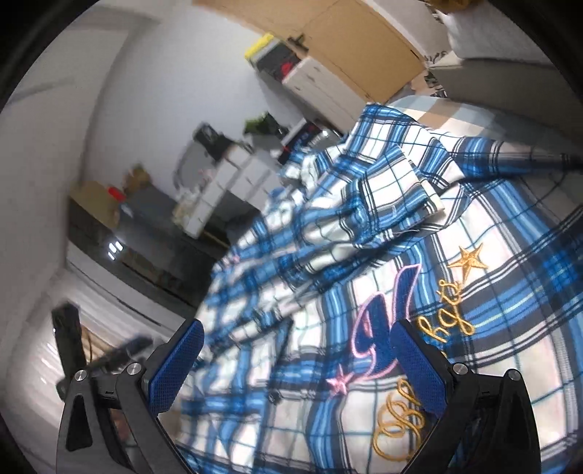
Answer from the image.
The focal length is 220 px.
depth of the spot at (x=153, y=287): 2.263 m
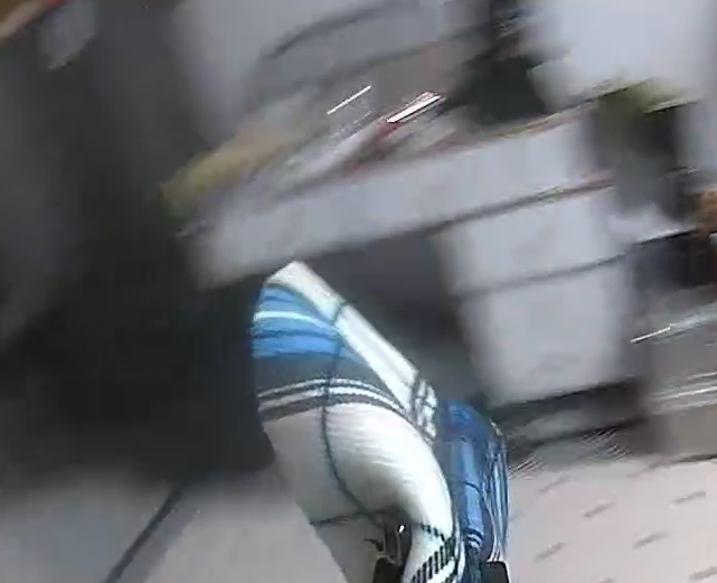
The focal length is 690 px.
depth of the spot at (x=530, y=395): 1.679 m
